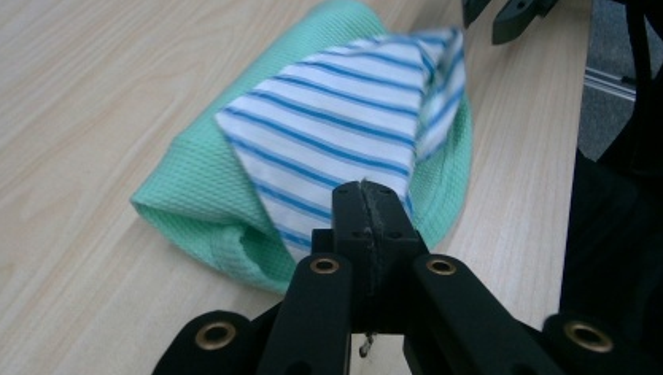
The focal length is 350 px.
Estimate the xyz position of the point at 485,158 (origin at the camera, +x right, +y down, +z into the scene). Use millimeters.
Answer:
(88, -17, 197)

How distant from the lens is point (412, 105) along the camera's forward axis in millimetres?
160

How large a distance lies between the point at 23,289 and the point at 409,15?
0.915 ft

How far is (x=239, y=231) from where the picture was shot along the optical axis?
14.7 cm

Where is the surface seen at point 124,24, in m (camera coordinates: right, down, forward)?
(-0.141, -0.111, 0.233)

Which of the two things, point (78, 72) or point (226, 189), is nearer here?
point (226, 189)

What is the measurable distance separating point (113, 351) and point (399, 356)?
0.119 m

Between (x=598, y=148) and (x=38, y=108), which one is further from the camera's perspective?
(x=598, y=148)

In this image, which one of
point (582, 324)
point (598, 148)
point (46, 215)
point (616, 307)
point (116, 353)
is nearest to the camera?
point (582, 324)

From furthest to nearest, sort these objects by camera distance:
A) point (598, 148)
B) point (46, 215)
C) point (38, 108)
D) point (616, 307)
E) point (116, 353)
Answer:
point (598, 148) > point (616, 307) > point (38, 108) > point (46, 215) > point (116, 353)

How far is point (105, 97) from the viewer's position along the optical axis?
20.3 centimetres

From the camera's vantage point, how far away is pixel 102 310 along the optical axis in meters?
0.148

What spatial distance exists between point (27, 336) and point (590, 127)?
1.352 m

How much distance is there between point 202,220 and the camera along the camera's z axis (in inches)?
5.79

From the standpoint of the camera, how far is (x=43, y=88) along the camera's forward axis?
0.668 feet

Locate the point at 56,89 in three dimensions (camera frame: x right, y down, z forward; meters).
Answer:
(-0.164, -0.058, 0.204)

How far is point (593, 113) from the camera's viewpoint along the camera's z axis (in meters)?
1.108

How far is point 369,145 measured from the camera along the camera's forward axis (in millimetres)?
152

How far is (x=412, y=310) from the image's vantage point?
0.070m

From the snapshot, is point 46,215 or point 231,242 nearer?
point 231,242

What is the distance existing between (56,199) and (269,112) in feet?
0.387

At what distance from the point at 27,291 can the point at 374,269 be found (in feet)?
0.540

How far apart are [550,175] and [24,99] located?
30.5cm
